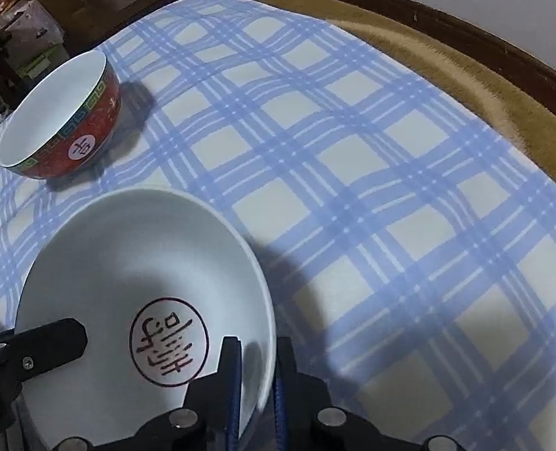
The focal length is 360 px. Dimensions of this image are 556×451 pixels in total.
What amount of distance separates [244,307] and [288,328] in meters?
0.024

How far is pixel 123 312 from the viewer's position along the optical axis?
0.499 ft

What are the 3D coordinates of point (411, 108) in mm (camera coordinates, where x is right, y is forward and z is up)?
(82, 202, 72)

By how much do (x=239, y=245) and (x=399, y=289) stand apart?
0.227 ft

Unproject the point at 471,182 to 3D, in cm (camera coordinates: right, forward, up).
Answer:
(10.1, 16.8, 2.4)

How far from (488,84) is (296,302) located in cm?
20.2

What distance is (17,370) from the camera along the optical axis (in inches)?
3.77

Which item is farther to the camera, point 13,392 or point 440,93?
point 440,93

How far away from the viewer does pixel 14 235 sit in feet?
0.687

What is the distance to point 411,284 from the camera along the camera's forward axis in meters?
0.139

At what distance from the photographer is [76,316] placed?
141 millimetres

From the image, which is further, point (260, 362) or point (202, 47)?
point (202, 47)

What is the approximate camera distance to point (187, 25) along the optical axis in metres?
0.316

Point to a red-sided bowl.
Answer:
(64, 120)

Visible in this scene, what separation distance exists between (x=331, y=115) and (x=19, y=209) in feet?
0.826

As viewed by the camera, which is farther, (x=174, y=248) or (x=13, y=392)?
(x=174, y=248)

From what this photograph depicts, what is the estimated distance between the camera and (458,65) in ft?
0.727

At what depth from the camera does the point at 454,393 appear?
0.373ft
